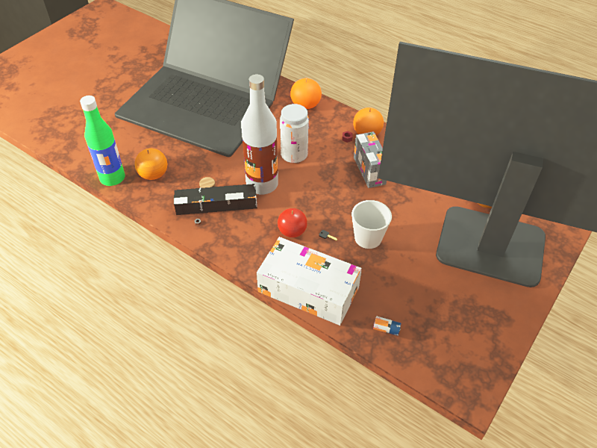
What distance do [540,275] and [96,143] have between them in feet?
3.26

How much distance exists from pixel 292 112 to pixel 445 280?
20.18 inches

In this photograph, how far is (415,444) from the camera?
1.67 m

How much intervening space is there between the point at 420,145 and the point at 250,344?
0.92m

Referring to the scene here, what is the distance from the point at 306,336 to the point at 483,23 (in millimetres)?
1938

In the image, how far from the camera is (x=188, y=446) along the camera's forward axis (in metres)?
1.66

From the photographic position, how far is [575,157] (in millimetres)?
1095

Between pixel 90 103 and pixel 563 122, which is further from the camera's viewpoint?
pixel 90 103

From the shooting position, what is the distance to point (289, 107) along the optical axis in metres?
1.43

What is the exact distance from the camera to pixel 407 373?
3.760 feet

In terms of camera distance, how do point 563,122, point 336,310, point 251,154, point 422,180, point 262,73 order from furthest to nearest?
point 262,73
point 251,154
point 422,180
point 336,310
point 563,122

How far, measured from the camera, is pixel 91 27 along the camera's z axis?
6.150 ft

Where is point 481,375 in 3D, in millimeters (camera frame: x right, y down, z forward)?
(343, 283, 1145)

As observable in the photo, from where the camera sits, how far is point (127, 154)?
1517 millimetres

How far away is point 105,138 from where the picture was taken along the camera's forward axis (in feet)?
4.42

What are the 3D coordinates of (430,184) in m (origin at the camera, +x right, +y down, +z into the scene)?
(0.273, -0.081, 1.261)

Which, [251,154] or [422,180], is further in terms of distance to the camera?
[251,154]
